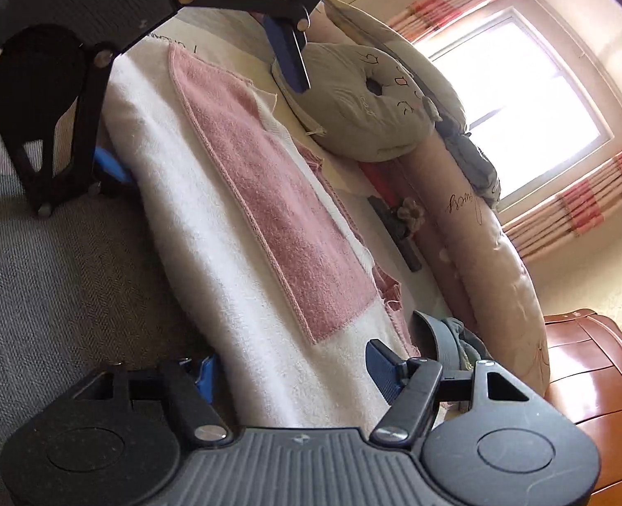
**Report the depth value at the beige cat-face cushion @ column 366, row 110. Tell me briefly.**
Roughly 20.1 in.

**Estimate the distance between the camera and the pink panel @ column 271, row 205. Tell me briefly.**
8.5 in.

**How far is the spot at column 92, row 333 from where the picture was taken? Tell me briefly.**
Roughly 4.0 in from the viewpoint.

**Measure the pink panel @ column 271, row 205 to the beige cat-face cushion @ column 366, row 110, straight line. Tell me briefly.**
Somewhere around 15.5 in.

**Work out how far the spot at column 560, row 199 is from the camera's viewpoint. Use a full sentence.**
The camera is 65.8 in from the spot at column 560, row 199.

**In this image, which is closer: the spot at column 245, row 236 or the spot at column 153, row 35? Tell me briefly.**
That's the spot at column 245, row 236.

